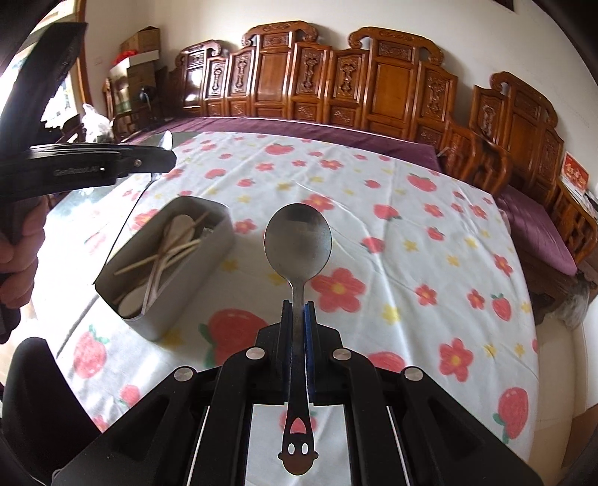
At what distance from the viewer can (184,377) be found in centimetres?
6.3

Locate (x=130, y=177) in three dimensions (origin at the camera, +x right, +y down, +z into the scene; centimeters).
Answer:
(-49.9, -22.5, 52.9)

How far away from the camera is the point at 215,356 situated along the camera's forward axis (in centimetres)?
22.1

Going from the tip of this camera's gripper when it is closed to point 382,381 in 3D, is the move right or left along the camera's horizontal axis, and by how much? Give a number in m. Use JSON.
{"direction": "right", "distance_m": 0.030}

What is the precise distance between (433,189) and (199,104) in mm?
1697

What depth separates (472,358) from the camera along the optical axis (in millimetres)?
205

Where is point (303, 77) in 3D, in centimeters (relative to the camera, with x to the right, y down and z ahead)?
(3.2, -100.1, 104.5)

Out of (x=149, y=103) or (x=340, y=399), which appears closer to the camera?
(x=340, y=399)

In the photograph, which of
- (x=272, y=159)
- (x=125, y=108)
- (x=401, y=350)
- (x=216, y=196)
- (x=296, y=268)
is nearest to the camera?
(x=296, y=268)

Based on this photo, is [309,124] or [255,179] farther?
[309,124]

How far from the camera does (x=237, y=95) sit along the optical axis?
123.9 centimetres

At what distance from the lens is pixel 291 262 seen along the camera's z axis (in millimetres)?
134

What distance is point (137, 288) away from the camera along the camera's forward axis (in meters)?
0.264

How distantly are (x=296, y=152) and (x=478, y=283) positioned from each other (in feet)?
1.697

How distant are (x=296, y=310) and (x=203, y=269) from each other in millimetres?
200

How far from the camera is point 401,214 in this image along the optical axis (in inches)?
15.50

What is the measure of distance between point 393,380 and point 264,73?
1.572 meters

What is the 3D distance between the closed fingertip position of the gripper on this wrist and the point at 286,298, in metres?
0.147

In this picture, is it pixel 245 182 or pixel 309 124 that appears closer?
pixel 245 182

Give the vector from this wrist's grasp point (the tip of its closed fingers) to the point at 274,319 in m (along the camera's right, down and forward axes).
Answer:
(-0.027, 0.040, 0.126)

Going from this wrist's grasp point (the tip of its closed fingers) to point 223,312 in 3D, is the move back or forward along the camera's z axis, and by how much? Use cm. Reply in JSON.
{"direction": "forward", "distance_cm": 13.0}

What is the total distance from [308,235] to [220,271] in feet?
0.661

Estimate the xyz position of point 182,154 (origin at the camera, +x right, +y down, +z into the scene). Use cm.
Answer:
(-35.3, -29.9, 59.8)

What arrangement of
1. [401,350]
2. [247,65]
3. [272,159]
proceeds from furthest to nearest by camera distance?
[247,65] > [272,159] > [401,350]

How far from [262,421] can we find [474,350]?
0.879ft

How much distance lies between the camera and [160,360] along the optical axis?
0.687 ft

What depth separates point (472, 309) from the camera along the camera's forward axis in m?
0.253
